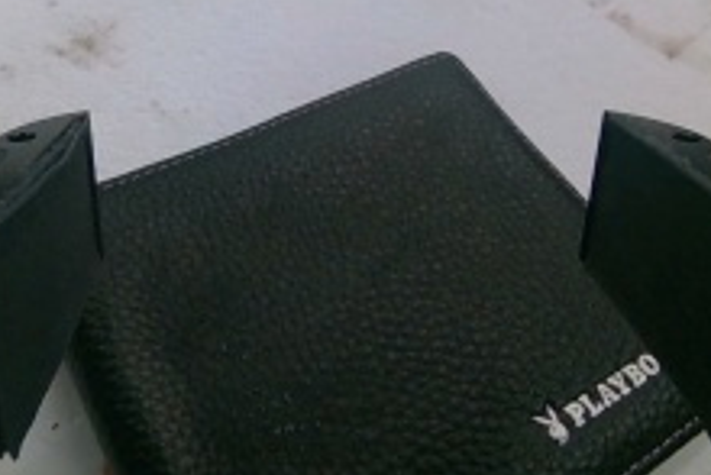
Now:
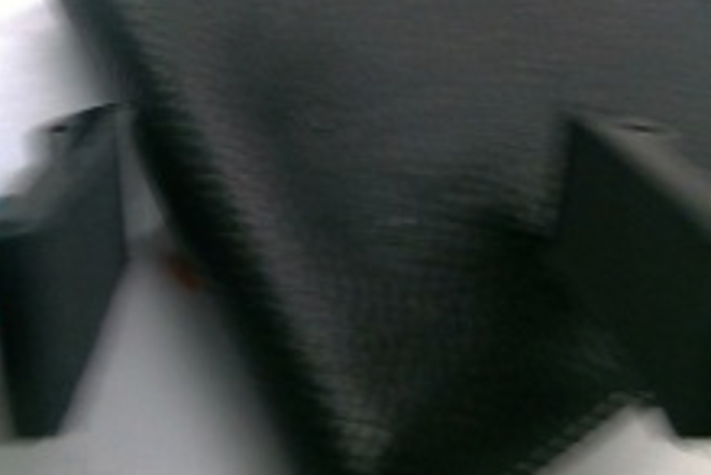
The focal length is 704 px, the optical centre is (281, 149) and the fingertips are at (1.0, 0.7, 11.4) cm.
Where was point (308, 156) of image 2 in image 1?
[207, 378]
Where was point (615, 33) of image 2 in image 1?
[479, 241]
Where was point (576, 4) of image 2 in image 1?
[444, 219]
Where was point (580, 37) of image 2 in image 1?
[447, 248]
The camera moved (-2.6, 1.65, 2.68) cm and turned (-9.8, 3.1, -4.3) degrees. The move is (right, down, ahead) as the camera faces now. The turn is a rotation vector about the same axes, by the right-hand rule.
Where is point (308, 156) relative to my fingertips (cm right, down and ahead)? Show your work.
Match in image 1: (207, 378)
Lens distortion: small
Without the rotation = (207, 378) rotated by (9.8, -3.1, 4.3) degrees = (160, 245)
Parallax in x = 160 - 308 = -148 px
Pixels from centre = 160 - 281 = -121 px
Depth = (focal length · move right - pixels from centre · move ahead) / parallax = (704 · (-2.6) - (-121) · 2.68) / (-148) = (-1830.4 - (-324.28)) / (-148) = -1506.12 / (-148) = 10.2 cm
Right of the camera = (x - centre x) · depth / focal length = (308 - 281) · 10.2 / 704 = 0.4 cm
Down from the camera = (y - centre y) · depth / focal length = (156 - 149) · 10.2 / 704 = 0.1 cm
Offset = (right, down, depth) - fingertips = (0.4, 0.1, 10.2) - (1.0, 0.7, 11.4) = (-0.6, -0.6, -1.2) cm
Is that point where the fingertips would close? yes
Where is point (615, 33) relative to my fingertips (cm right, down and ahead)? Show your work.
Match in image 1: (479, 241)
Lens distortion: small
Without the rotation = (479, 241) rotated by (9.8, -3.1, 4.3) degrees = (434, 133)
Parallax in x = 434 - 615 = -181 px
Pixels from centre = 434 - 281 = 153 px
Depth = (focal length · move right - pixels from centre · move ahead) / parallax = (704 · (-2.6) - 153 · 2.68) / (-181) = (-1830.4 - 410.04) / (-181) = -2240.44 / (-181) = 12.4 cm
Right of the camera = (x - centre x) · depth / focal length = (615 - 281) · 12.4 / 704 = 5.9 cm
Down from the camera = (y - centre y) · depth / focal length = (33 - 149) · 12.4 / 704 = -2.0 cm
Offset = (right, down, depth) - fingertips = (5.9, -2.0, 12.4) - (1.0, 0.7, 11.4) = (4.9, -2.7, 1.0) cm
Is that point where the fingertips would close? no
